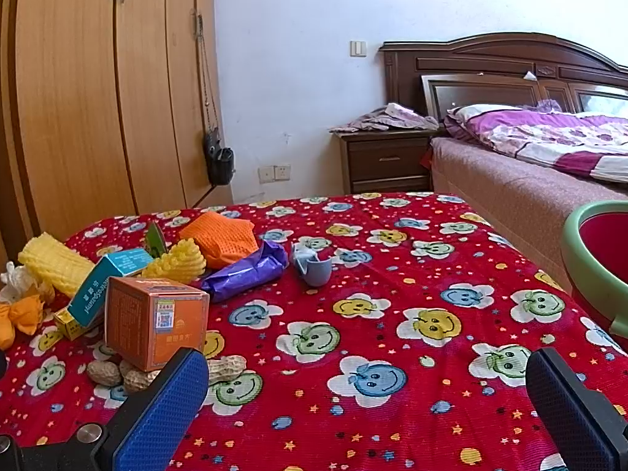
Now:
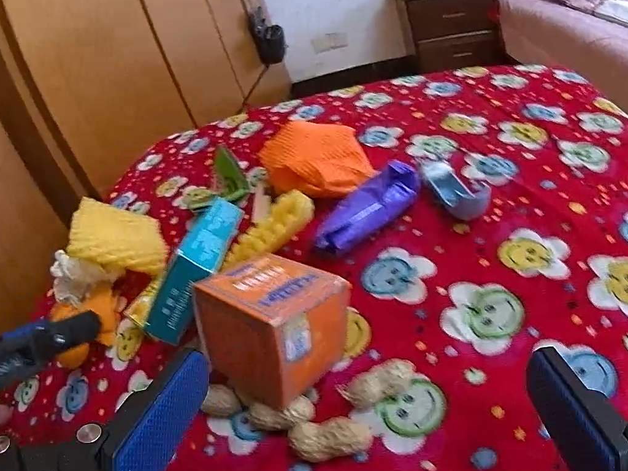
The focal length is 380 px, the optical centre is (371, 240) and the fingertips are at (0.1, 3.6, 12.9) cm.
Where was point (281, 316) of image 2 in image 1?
[157, 293]
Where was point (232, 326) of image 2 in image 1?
[126, 303]
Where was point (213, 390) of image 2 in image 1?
[102, 363]
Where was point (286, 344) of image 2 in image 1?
[156, 314]
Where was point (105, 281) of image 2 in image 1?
[40, 294]
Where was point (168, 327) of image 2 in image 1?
[84, 311]
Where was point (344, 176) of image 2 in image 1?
[236, 252]
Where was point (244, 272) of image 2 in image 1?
[144, 279]
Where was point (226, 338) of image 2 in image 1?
[121, 316]
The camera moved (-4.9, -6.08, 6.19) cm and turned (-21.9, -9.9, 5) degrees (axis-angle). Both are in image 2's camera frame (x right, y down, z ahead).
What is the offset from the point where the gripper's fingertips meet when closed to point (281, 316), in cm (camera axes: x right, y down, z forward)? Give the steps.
Match in image 1: (157, 293)
Lens distortion: significant, but it mostly cancels in the depth
With the camera's turn undone = (157, 293) rotated by (21.9, 9.9, -5) degrees = (234, 162)
Disparity in y = 162 - 316 = -154 px
Pixels from centre = 162 - 240 = -78 px
Depth = (focal length · move down - pixels from centre · move ahead) / disparity = (380 · (-6.08) - (-78) · 6.19) / (-154) = (-2310.4 - (-482.82)) / (-154) = -1827.58 / (-154) = 11.9 cm
Right of the camera = (x - centre x) · depth / focal length = (281 - 371) · 11.9 / 380 = -2.8 cm
Down from the camera = (y - centre y) · depth / focal length = (316 - 240) · 11.9 / 380 = 2.4 cm
Offset = (right, down, depth) - fingertips = (-2.8, 2.4, 11.9) - (0.1, 3.6, 12.9) = (-2.9, -1.2, -1.0) cm
If I closed now, would that point be between the fingertips? maybe
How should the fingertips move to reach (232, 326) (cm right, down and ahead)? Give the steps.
Match in image 1: (126, 303)
Lens distortion: too large to triangulate
Depth by eye ≈ 13.4 cm
Right of the camera ≈ -5.2 cm
Down from the camera ≈ 3.2 cm
Offset = (right, down, depth) - fingertips = (-5.2, 3.2, 13.4) - (0.1, 3.6, 12.9) = (-5.3, -0.4, 0.5) cm
If I closed now, would that point be between the fingertips? no
